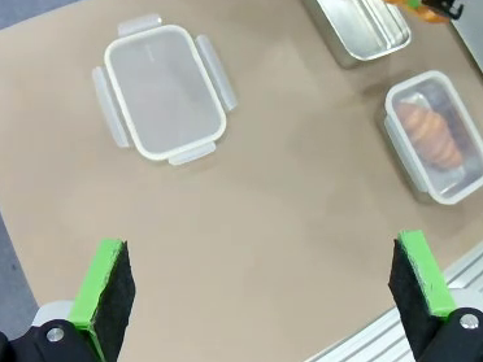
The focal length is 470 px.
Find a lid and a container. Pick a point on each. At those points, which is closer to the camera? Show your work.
Lid: at (165, 94), depth ~ 63.6 cm
Container: at (431, 90), depth ~ 71.6 cm
Compare the depths: 63.6 < 71.6
Closer to the camera: lid
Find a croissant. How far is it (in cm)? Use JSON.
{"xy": [427, 130], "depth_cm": 68.2}
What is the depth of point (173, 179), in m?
0.606
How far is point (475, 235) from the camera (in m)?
0.689
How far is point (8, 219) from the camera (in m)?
0.535
